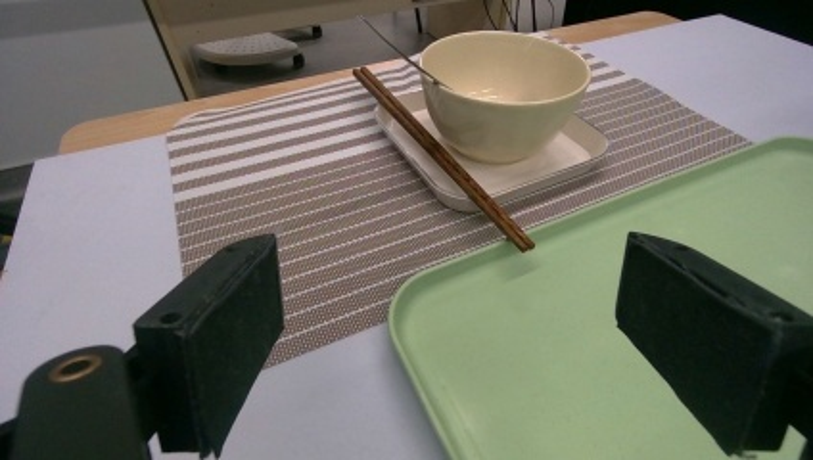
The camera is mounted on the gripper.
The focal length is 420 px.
As for the bowl and the tray at <537, 384>, the farther away is the bowl.
The range from the camera to the chopstick is 340 millimetres.
Width-wise, the bowl comes in at 103 millimetres.
